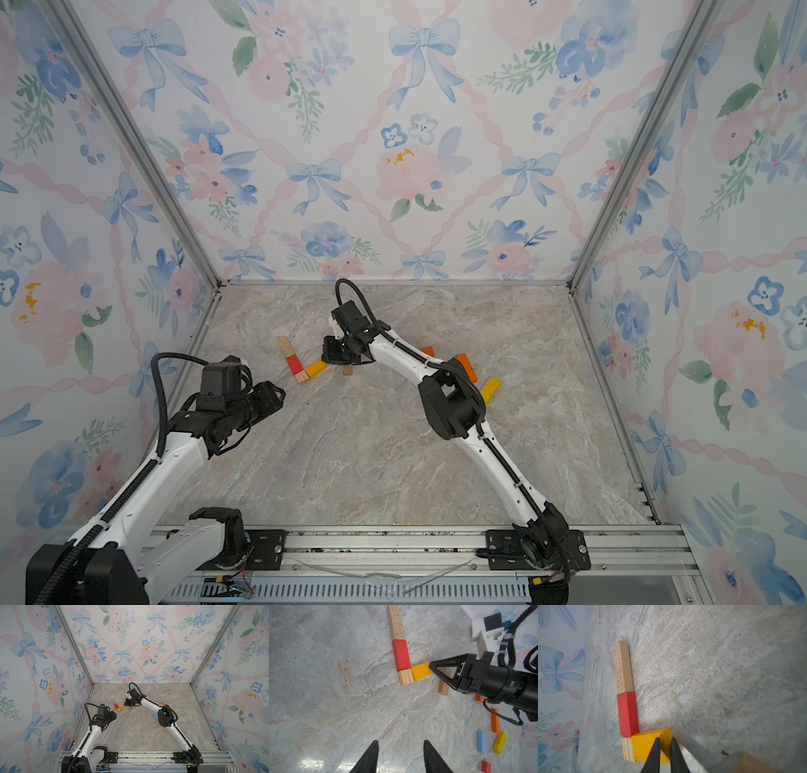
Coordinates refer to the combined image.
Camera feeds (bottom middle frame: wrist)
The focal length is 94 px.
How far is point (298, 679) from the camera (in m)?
0.135
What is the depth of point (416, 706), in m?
0.224
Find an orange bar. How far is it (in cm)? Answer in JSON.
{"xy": [495, 720], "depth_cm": 38.0}
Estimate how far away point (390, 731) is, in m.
0.190
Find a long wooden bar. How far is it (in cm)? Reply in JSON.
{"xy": [395, 622], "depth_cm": 20.0}
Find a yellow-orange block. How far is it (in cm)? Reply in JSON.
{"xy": [421, 671], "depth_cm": 22.2}
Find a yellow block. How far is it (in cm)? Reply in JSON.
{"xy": [500, 742], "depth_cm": 37.9}
